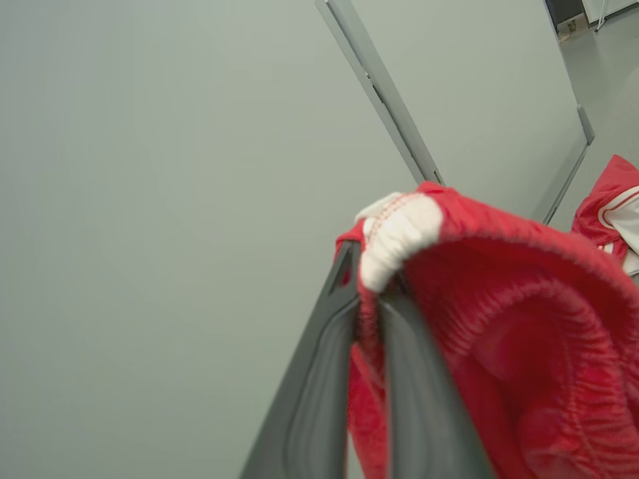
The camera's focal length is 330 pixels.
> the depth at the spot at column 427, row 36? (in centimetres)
About 75 centimetres
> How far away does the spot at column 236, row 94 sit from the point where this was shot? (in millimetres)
About 512 millimetres
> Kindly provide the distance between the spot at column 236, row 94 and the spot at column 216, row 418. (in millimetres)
About 494 millimetres
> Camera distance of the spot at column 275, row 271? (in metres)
About 0.55 metres
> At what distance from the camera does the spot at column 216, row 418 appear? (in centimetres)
About 50 centimetres
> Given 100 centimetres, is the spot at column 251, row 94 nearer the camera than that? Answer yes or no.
Yes
